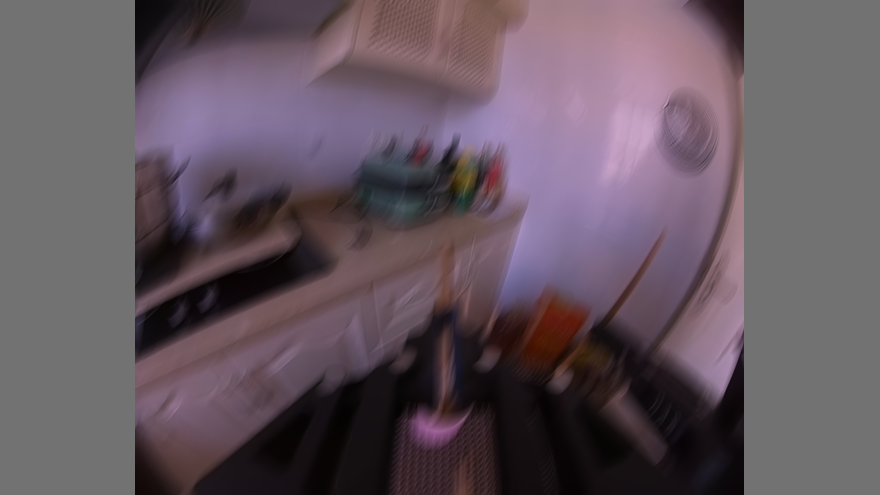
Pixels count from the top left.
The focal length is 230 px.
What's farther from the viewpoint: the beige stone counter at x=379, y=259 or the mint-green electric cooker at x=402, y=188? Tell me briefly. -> It's the mint-green electric cooker.
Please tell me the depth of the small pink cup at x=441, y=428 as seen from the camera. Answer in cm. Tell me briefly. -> About 26.0 cm from the camera.
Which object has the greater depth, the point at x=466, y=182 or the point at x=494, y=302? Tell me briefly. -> The farther one is the point at x=494, y=302.
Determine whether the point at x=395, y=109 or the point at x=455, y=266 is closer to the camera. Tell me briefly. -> It looks like the point at x=455, y=266 is nearer.
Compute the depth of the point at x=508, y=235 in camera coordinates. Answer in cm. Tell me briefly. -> It's roughly 109.1 cm from the lens.
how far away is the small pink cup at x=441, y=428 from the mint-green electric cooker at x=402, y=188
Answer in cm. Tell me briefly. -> Roughly 65.0 cm in a straight line.
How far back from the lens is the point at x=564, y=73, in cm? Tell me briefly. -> That's 72.1 cm.
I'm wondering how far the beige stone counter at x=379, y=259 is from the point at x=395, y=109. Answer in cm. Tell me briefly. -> Close to 82.1 cm.
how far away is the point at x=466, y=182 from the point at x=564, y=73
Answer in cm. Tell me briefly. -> Roughly 73.6 cm.
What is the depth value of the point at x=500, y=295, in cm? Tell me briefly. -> 133.1 cm or so.
